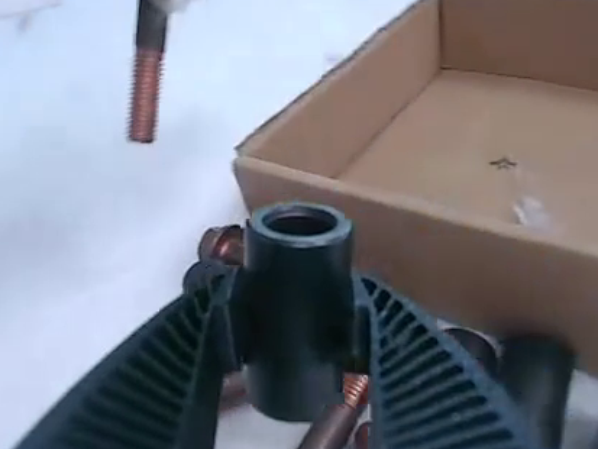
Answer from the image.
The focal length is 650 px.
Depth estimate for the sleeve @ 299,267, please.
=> 0.11 metres
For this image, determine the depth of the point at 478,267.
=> 0.18 metres
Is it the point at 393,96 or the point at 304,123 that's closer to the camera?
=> the point at 304,123
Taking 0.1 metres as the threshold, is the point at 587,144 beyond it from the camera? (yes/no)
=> yes
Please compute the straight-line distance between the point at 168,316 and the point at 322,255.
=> 0.03 metres
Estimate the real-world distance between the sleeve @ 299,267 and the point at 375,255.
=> 0.09 metres
